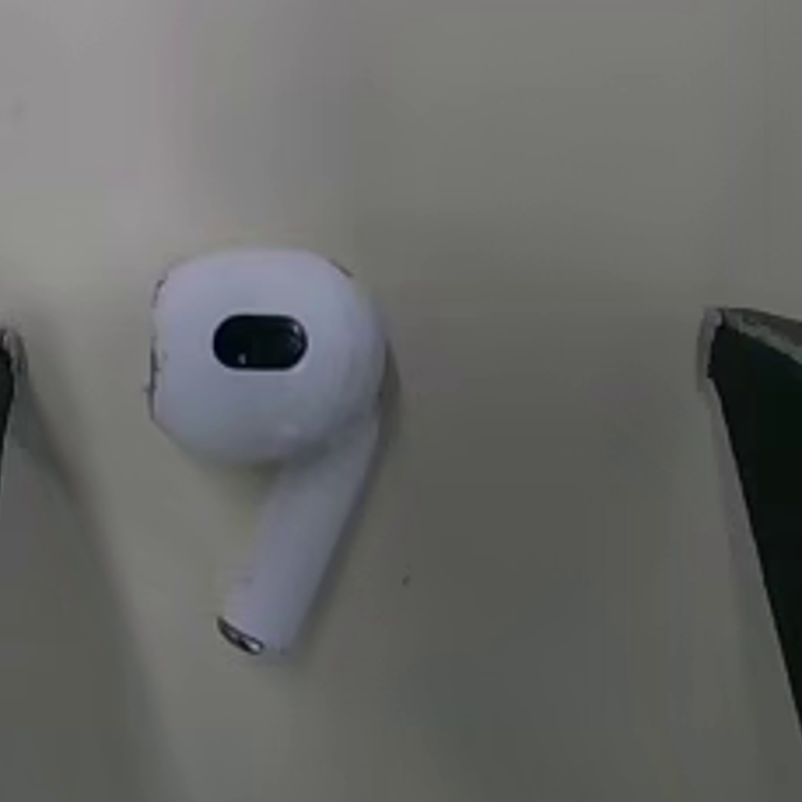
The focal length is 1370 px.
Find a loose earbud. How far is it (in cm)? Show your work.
Pixel: (267, 358)
Opposite edges: (269, 250), (269, 653)
Span in the image = 653 - 250 = 403 px
Physical span ≈ 3.3 cm
Distance = focal length · physical span / span in the image = 1370 · 3.3 / 403 = 11.2 cm
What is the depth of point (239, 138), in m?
0.110
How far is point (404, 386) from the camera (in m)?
0.111
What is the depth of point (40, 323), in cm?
11.2
